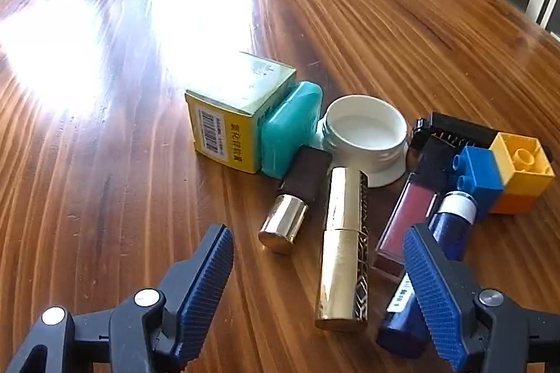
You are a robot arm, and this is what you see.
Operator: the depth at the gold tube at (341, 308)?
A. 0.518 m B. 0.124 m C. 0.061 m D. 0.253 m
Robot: B
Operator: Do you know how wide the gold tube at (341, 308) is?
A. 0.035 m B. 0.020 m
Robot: B
